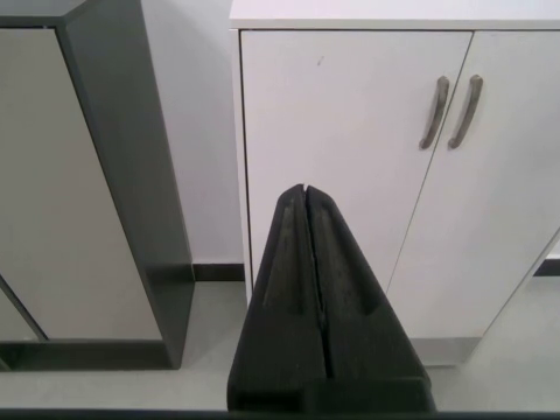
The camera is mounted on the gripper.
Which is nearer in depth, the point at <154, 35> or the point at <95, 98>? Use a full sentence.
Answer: In this photo, of the point at <154, 35> and the point at <95, 98>, the one closer to the camera is the point at <95, 98>.
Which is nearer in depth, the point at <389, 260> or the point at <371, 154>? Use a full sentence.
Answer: In this photo, of the point at <389, 260> and the point at <371, 154>, the one closer to the camera is the point at <371, 154>.
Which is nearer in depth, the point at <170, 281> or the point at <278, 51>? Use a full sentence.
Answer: In this photo, of the point at <170, 281> and the point at <278, 51>, the one closer to the camera is the point at <278, 51>.
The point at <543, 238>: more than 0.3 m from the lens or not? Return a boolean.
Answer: True
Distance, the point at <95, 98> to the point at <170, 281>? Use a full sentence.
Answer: In the real scene, the point at <95, 98> and the point at <170, 281> are separated by 0.467 m, point to point.
